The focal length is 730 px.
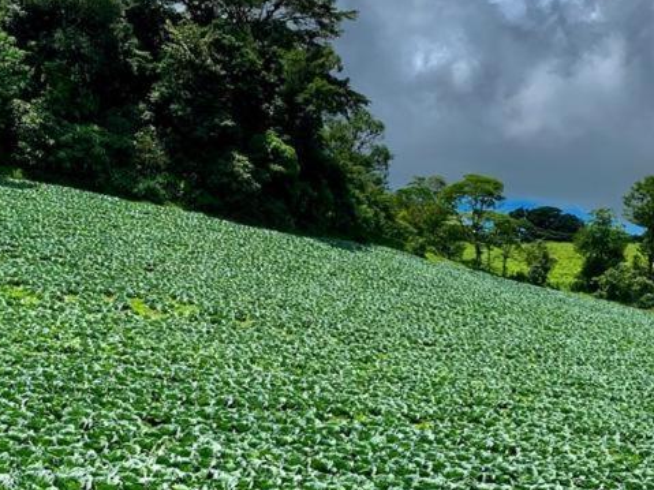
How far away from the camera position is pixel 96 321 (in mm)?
17137

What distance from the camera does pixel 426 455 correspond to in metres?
11.1

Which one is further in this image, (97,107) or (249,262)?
(97,107)

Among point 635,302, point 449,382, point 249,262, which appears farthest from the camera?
point 635,302

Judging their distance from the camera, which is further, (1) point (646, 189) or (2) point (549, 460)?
(1) point (646, 189)

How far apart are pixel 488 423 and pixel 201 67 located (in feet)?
113

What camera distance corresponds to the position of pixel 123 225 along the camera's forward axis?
30.4 metres

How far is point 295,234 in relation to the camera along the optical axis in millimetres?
43471

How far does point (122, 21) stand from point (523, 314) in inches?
1183

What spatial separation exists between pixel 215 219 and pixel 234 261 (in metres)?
9.78

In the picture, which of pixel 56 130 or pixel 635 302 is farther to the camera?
pixel 635 302

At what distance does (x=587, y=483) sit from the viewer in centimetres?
1108

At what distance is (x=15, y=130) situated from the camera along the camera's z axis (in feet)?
124

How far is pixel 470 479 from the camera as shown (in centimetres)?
1031

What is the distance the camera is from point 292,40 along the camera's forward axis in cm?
4909

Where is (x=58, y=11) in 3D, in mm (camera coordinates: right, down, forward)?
(-16044, -13852, 42330)

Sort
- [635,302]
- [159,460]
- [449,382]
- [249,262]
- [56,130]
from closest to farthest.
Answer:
[159,460] → [449,382] → [249,262] → [56,130] → [635,302]

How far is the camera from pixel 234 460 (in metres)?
9.29

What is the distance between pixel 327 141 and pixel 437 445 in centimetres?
4049

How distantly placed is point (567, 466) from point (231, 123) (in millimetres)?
34372

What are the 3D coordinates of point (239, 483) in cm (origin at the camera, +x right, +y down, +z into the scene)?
(-104, 281, 839)

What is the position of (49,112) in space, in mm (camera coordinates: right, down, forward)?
(-15245, -7262, 38766)

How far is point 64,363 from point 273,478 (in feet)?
19.0
